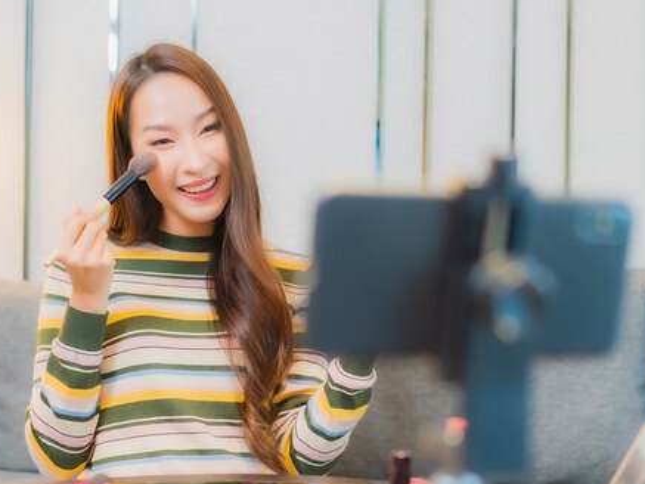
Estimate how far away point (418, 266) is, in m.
0.374
